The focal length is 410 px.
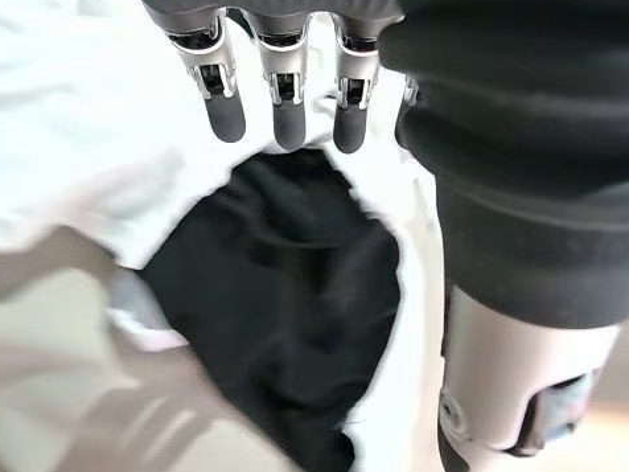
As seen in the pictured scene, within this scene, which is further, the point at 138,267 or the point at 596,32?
the point at 138,267

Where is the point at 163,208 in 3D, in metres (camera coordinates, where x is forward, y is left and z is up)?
(0.237, 0.087, 0.016)

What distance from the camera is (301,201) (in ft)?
0.86

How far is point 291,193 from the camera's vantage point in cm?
26.0

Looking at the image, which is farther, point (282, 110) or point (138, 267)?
point (138, 267)

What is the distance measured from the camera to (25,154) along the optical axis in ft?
0.80

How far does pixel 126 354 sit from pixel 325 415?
16.4 cm

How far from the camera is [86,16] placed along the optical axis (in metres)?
0.26

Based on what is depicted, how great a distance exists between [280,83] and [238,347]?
0.18 m

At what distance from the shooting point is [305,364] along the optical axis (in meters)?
0.31

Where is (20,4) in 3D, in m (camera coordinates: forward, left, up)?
(0.236, 0.170, 0.134)

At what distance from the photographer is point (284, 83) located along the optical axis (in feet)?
0.49

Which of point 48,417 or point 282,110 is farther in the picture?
point 48,417

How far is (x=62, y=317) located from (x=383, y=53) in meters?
0.28

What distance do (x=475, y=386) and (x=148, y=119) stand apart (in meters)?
0.23

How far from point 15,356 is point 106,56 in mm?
202

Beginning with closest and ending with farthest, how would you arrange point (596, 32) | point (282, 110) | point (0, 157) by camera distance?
1. point (596, 32)
2. point (282, 110)
3. point (0, 157)

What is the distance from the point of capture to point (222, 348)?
0.27 meters

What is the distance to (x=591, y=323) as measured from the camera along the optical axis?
0.181 feet

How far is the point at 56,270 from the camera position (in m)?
0.26

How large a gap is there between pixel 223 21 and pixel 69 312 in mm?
228

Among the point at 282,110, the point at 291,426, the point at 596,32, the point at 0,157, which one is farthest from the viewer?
the point at 291,426

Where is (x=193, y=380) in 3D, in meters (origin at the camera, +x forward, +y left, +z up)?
(0.302, 0.088, -0.105)
